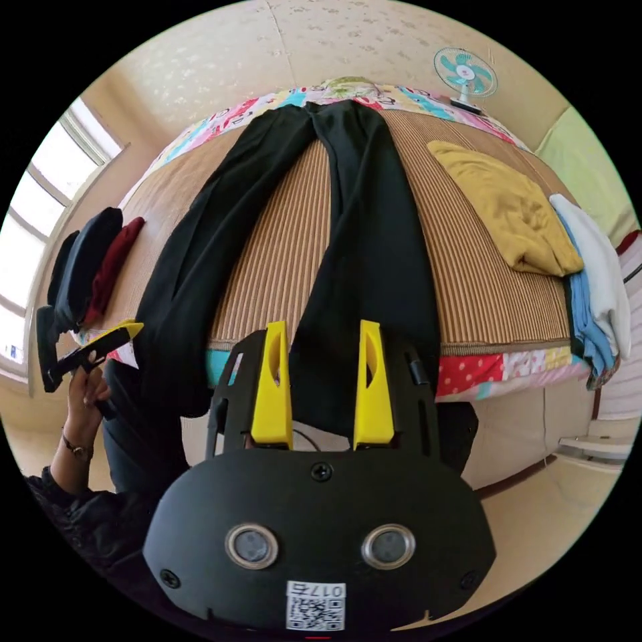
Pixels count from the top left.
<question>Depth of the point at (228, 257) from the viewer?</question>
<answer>21.2 cm</answer>
